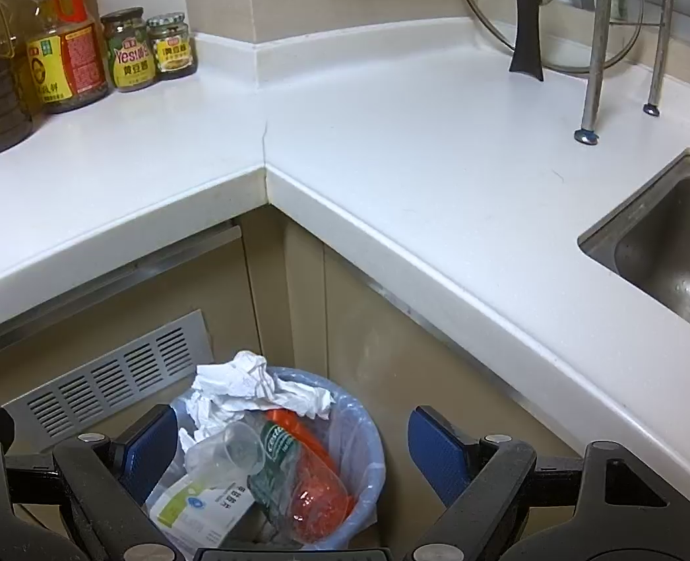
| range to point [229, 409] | 50 cm |
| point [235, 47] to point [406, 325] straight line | 45 cm |
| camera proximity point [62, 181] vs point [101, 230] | point [101, 230] |
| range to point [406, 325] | 39 cm |
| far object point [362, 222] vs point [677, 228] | point [677, 228] |
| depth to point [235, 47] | 61 cm |
